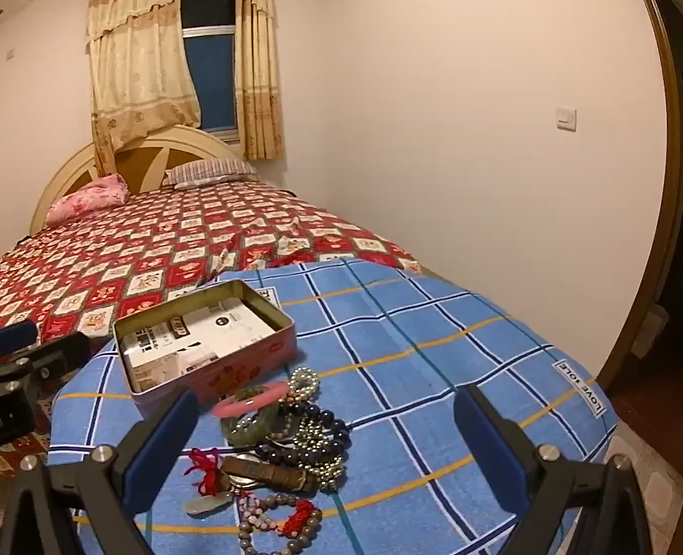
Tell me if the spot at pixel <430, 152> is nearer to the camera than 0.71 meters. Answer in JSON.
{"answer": false}

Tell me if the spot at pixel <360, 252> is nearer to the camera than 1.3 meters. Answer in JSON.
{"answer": true}

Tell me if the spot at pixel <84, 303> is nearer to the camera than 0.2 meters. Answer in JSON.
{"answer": false}

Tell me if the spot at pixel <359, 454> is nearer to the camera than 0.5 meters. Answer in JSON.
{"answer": true}

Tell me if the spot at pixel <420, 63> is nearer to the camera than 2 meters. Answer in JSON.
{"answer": true}

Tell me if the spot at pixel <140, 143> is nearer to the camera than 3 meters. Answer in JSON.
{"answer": true}

